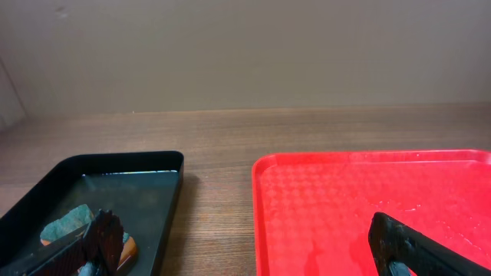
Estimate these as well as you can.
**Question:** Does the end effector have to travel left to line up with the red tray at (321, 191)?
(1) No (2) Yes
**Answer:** (1)

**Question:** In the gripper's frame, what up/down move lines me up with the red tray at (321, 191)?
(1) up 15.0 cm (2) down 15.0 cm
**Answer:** (2)

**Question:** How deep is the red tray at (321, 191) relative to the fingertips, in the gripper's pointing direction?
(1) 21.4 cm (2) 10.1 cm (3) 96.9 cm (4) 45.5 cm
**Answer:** (1)

